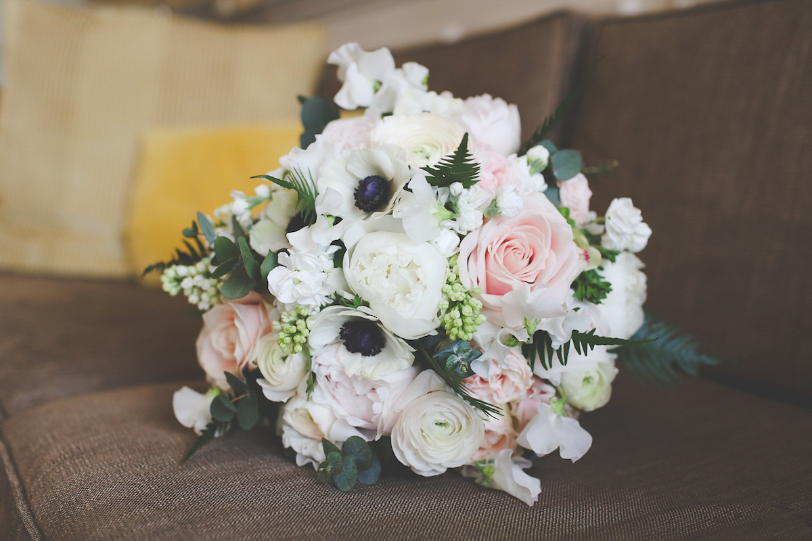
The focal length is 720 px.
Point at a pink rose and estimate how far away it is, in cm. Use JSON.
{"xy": [520, 255], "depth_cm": 38.5}
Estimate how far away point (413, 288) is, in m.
0.369
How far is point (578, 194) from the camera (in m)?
0.460
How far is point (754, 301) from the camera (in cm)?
54.5
